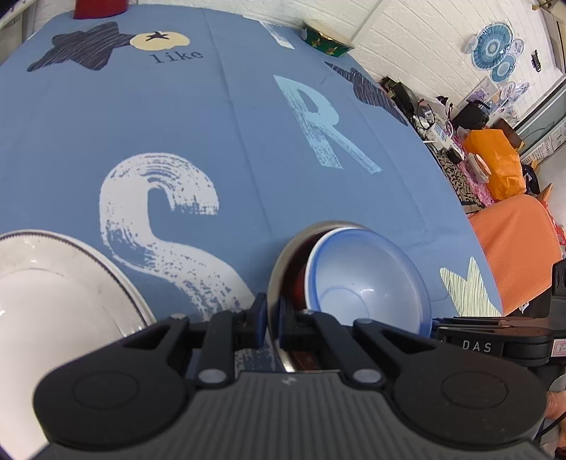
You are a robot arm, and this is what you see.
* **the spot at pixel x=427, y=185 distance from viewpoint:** 41.7 centimetres
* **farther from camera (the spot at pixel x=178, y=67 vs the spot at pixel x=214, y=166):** the spot at pixel x=178, y=67
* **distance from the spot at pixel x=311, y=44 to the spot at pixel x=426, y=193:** 48.5 centimetres
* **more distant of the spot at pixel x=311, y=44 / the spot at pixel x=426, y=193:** the spot at pixel x=311, y=44
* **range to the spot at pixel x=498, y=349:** 11.3 centimetres
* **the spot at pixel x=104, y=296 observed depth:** 11.7 centimetres
